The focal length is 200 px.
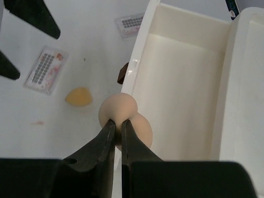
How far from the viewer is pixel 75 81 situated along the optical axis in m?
0.482

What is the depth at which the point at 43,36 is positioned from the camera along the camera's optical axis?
511mm

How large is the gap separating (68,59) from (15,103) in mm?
160

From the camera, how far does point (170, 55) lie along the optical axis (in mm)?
357

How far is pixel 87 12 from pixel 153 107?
38.0 cm

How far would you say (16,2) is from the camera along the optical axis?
23.6 cm

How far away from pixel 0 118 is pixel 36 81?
0.362 ft

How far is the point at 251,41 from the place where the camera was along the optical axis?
285 millimetres

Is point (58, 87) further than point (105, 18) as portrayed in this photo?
No

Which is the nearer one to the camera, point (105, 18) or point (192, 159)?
point (192, 159)

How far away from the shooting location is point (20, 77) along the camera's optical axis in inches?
18.27

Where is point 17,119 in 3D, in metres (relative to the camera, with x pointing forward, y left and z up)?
(0.431, 0.249, -0.044)

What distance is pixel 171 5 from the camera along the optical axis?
611mm

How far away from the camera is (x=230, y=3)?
0.654m

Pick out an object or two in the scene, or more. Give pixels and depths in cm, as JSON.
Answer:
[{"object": "held sponge", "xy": [124, 117], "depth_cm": 14.1}]

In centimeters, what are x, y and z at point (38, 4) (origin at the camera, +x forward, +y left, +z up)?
(23.1, 10.9, 11.0)

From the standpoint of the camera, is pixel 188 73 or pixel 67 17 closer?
pixel 188 73

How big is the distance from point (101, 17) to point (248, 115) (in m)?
0.459
